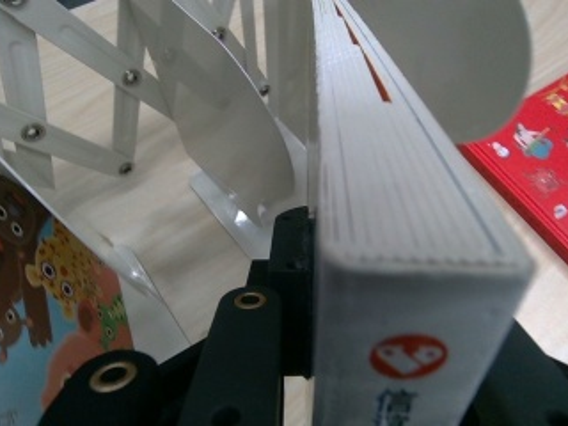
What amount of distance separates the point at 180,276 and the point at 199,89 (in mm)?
122

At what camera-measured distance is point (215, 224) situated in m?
0.259

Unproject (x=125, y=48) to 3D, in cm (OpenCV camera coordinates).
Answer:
(-7.1, -7.4, 17.7)

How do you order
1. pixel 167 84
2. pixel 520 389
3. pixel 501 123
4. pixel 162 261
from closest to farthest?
pixel 520 389 < pixel 501 123 < pixel 167 84 < pixel 162 261

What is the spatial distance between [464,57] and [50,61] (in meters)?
0.323

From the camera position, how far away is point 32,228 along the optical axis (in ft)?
0.575

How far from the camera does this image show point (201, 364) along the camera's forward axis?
5.9 centimetres

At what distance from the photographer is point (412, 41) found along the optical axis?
0.151 meters

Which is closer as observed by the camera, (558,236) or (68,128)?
(558,236)

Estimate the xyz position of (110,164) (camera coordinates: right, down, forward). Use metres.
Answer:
(-0.096, -0.027, 0.220)

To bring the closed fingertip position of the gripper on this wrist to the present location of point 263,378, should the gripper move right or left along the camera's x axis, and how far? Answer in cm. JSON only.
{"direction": "left", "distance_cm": 1.8}

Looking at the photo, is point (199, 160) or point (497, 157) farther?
point (497, 157)

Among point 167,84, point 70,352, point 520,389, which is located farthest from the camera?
point 167,84

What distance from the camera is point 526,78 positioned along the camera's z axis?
4.80 inches

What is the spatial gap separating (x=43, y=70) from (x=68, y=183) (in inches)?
4.58

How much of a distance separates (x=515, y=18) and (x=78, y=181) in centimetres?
26.6

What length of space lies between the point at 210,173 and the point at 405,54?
0.142 meters

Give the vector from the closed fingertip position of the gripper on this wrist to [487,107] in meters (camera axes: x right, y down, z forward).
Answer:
(0.061, -0.047, 0.028)

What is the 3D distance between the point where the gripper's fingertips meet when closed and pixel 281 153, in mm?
54

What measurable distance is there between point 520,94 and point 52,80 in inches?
13.01

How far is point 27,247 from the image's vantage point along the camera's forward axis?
0.167 metres

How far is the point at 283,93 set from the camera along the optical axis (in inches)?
10.30

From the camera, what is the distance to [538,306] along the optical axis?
0.237m

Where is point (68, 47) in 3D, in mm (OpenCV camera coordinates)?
(-86, -66, 157)

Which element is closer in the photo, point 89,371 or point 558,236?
point 89,371

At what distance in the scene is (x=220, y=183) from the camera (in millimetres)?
264

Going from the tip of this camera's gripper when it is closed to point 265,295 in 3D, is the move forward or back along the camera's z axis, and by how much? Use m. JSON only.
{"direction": "back", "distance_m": 0.037}
